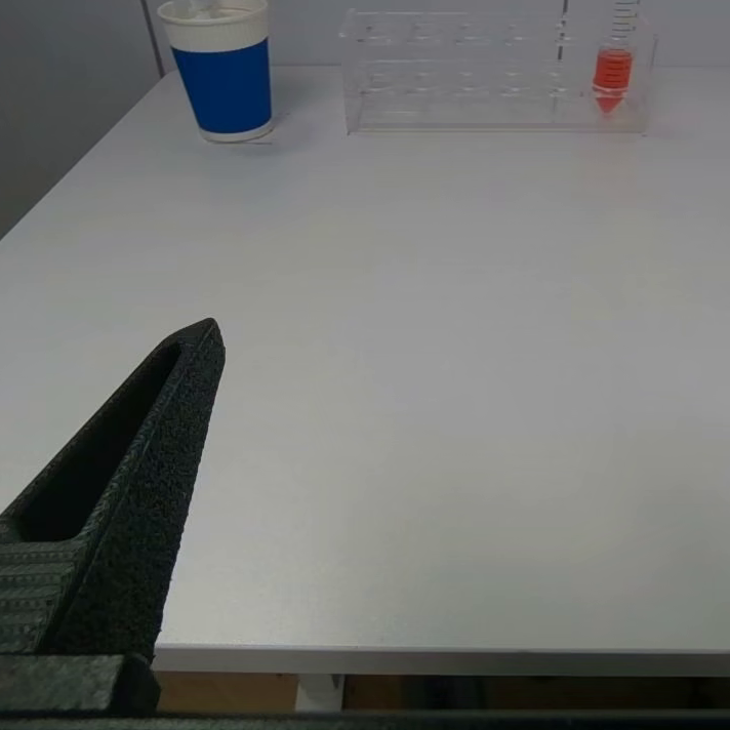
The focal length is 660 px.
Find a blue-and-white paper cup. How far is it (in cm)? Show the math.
Location: (218, 36)
Edges: (179, 70), (268, 66)
Size in the image = sqrt((268 - 179)^2 + (70 - 66)^2) = 89 px
Actual size: about 6.5 cm
Distance from the camera = focal length * actual size / size in the image = 660 * 6.5 / 89 = 48.2 cm
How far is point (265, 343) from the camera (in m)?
0.332
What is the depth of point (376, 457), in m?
0.273
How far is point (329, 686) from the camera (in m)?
0.218
